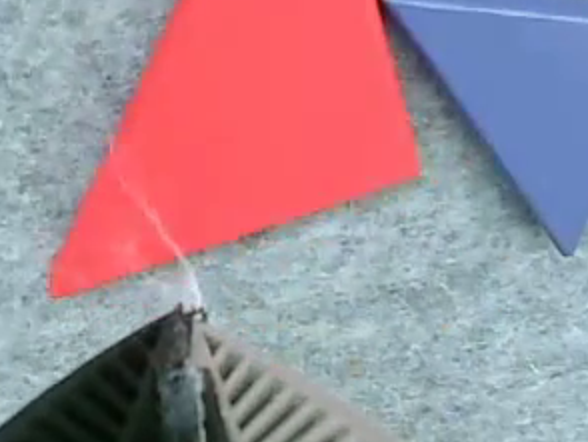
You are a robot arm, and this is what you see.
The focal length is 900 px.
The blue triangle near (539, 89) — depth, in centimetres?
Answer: The blue triangle near (539, 89) sits about 14.7 cm away.
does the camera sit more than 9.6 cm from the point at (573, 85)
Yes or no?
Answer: yes
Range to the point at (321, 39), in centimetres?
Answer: It's about 13.6 cm away.
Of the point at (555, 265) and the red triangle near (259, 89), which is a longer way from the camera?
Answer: That would be the point at (555, 265).
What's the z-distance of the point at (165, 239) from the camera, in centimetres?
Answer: About 15.7 cm.
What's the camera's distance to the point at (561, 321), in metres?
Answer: Roughly 0.193 m from the viewpoint.
